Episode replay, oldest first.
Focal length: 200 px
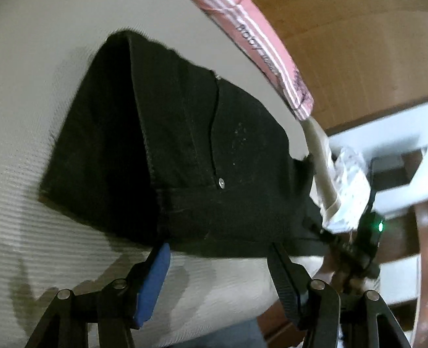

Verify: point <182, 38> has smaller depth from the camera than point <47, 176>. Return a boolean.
false
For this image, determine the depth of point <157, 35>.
Point <157, 35> sits about 0.222 metres away.
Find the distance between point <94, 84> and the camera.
It's roughly 0.129 metres from the lens.
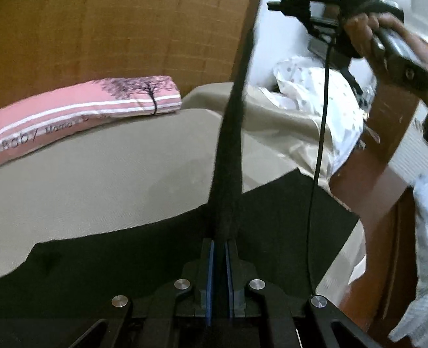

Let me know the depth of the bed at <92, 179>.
The camera is 0.289 metres from the bed at <92, 179>.
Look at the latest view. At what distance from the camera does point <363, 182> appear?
About 1.790 metres.
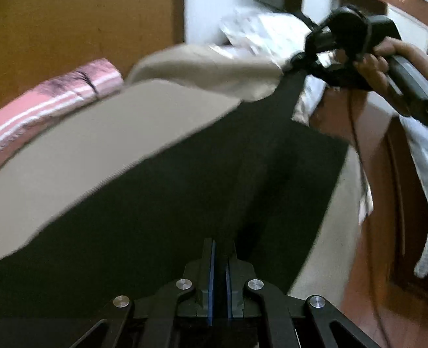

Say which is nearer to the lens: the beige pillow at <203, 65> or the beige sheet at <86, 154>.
The closer one is the beige sheet.
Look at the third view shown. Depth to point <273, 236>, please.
Roughly 0.166 metres from the viewpoint.
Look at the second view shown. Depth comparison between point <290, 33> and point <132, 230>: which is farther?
That would be point <290, 33>.
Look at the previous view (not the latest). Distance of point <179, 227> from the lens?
Around 0.248 metres.
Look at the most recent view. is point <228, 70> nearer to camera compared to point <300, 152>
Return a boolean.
false
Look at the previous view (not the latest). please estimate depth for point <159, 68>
It's 0.591 metres away.
